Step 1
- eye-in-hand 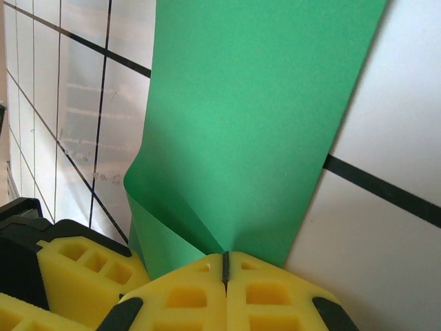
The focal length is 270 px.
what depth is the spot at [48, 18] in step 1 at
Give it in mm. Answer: ~248 millimeters
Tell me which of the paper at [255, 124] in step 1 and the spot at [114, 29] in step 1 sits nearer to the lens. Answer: The paper at [255, 124] in step 1
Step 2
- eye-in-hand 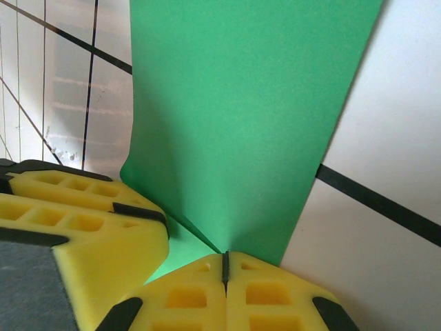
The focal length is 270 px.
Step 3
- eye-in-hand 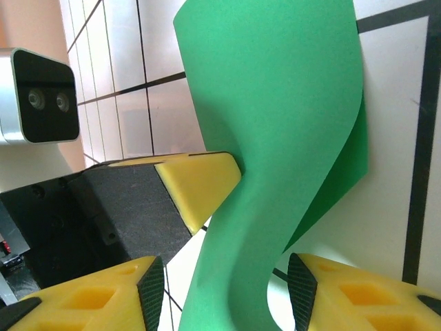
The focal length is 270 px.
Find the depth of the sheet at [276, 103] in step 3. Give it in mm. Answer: ~112 millimeters
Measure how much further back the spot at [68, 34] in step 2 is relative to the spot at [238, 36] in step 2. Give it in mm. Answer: ~99 millimeters
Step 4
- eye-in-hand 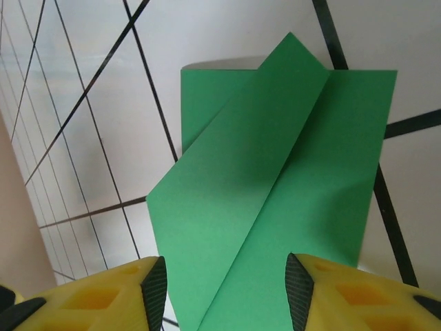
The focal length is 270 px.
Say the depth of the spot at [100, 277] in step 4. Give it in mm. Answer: ~74 millimeters
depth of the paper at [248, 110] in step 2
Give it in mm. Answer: ~85 millimeters
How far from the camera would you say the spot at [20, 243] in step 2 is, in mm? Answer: ~74 millimeters
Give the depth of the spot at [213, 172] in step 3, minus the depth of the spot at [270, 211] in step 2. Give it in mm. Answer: 45 millimeters
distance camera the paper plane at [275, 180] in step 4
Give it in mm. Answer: ~102 millimeters
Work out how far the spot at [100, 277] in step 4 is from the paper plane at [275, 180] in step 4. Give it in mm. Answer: ~65 millimeters
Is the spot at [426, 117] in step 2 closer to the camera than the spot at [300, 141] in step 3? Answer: Yep
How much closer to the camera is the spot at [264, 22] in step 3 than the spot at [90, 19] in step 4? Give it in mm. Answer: 81 millimeters
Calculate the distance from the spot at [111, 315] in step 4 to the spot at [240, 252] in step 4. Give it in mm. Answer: ~81 millimeters
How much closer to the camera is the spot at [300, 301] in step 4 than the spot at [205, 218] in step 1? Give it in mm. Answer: 31 millimeters
